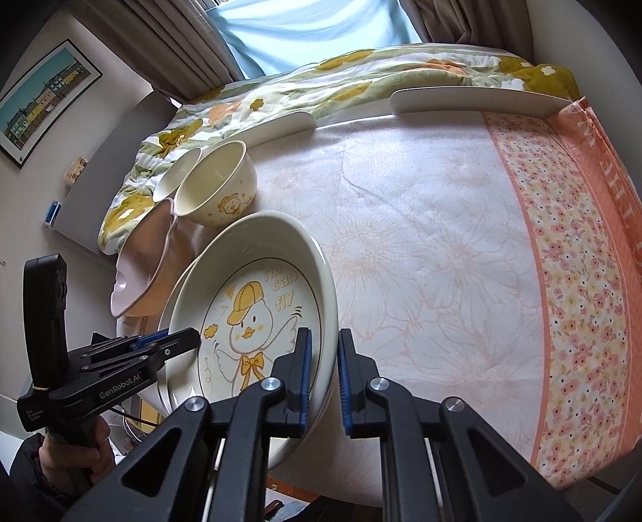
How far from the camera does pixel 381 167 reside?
22.9cm

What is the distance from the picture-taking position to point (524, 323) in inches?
4.97

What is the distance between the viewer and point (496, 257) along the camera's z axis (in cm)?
15.3

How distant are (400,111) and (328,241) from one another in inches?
7.68

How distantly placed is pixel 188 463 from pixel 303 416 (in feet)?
0.127

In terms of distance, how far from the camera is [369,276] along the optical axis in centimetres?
18.9

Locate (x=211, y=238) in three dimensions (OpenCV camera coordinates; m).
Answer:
(-0.140, -0.044, 0.288)

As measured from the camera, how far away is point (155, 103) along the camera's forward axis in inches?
38.81

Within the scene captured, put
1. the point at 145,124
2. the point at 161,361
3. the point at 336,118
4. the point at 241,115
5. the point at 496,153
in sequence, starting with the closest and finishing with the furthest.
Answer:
the point at 161,361
the point at 496,153
the point at 336,118
the point at 241,115
the point at 145,124

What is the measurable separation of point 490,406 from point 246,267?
0.677 ft

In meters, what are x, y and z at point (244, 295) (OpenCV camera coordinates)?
(-0.058, 0.016, 0.179)

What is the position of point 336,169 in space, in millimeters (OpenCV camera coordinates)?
(16, -113, 250)

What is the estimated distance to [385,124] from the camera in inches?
9.84

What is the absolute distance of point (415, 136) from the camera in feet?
0.751

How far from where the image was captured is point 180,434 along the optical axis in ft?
0.172

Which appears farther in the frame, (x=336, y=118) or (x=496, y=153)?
(x=336, y=118)

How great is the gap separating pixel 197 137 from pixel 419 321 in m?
1.151

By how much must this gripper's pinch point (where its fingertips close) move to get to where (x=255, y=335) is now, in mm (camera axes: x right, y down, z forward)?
(-45, 4, 28)

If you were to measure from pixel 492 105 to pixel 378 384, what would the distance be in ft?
1.071

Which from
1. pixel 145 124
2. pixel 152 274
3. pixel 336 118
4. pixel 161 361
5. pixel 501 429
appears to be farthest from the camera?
pixel 145 124

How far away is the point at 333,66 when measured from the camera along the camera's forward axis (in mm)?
740

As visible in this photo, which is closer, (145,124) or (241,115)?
(241,115)

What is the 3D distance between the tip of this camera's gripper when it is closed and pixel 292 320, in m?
0.025

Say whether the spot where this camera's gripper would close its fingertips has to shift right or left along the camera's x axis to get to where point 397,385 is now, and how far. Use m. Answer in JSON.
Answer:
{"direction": "right", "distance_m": 0.024}

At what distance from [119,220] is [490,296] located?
1058mm

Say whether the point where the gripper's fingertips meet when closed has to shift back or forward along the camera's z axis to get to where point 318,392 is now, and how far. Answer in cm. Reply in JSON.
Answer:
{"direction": "back", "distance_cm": 4.0}
